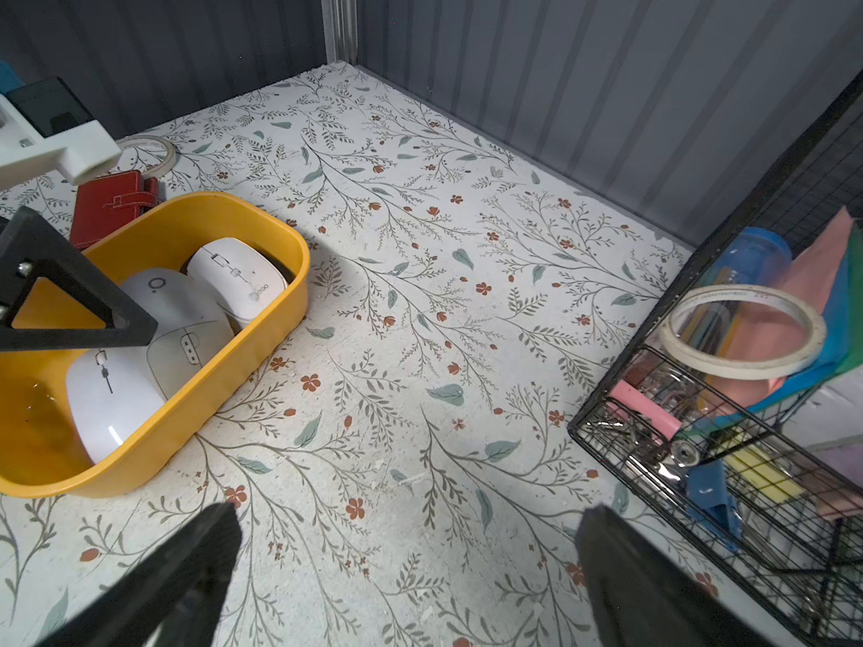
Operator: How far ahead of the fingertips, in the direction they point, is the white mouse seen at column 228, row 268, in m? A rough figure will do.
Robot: about 0.23 meters
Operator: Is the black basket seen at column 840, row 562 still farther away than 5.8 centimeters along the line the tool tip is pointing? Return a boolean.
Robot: true
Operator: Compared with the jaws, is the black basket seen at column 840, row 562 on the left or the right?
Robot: right
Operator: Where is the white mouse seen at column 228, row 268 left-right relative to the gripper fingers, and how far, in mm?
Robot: 159 millimeters left
